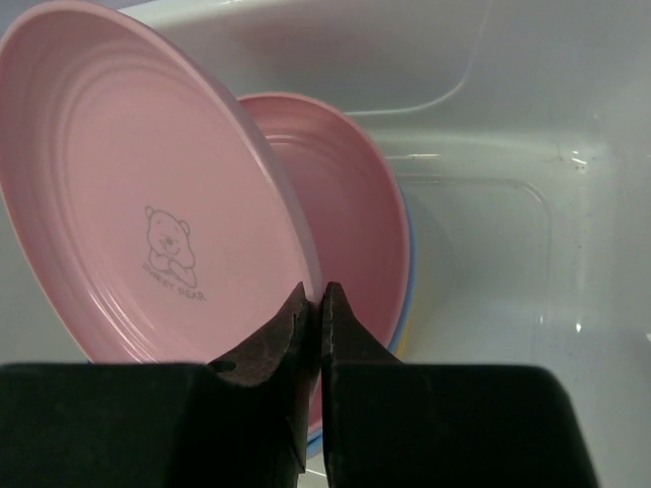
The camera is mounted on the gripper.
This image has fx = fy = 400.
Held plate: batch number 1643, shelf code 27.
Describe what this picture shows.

A dark gripper holds a pink plate with a bear drawing on it above a stack of plates in a glossy white container.

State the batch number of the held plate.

The batch number of the held plate is 1643.

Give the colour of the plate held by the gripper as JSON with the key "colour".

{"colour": "pink"}

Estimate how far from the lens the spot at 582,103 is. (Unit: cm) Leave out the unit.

21.4

